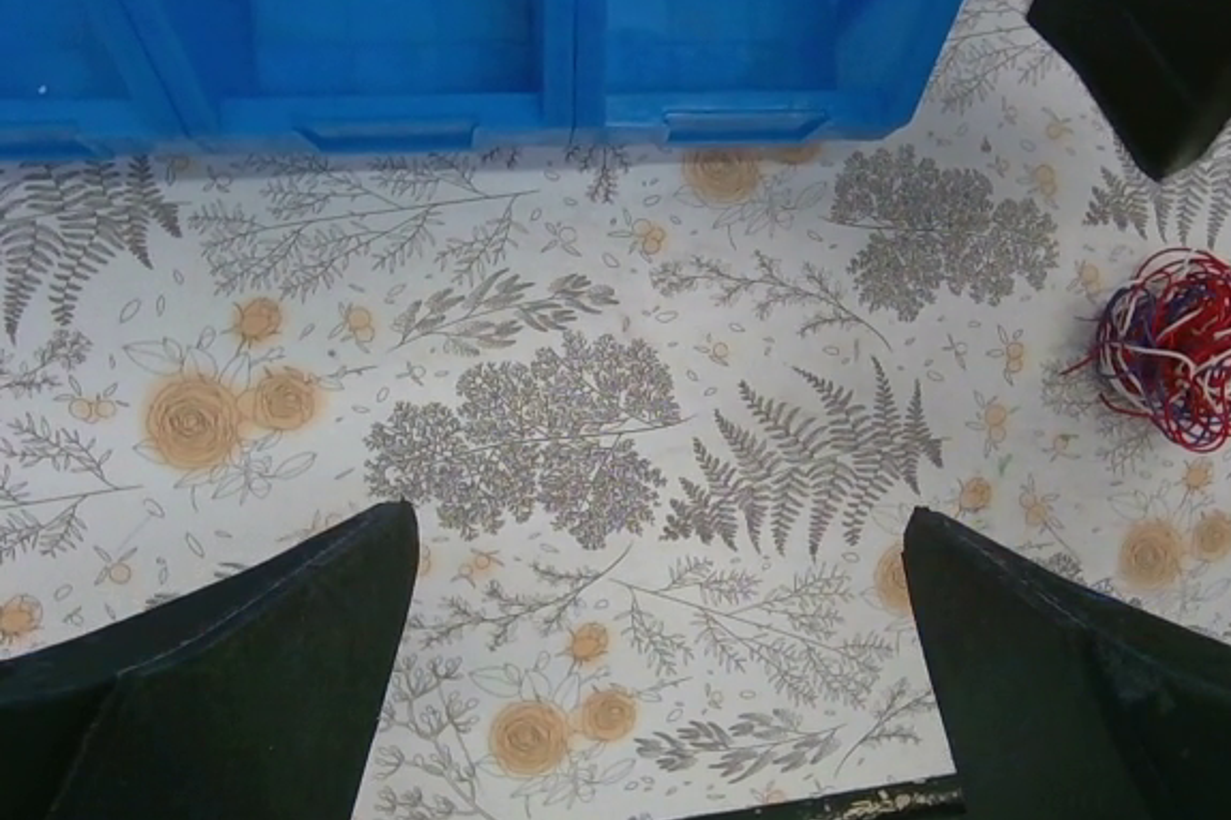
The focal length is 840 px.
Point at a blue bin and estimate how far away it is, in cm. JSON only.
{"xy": [739, 22], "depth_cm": 41.4}
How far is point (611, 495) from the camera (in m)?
0.42
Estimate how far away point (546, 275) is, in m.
0.41
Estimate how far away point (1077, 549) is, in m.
0.47
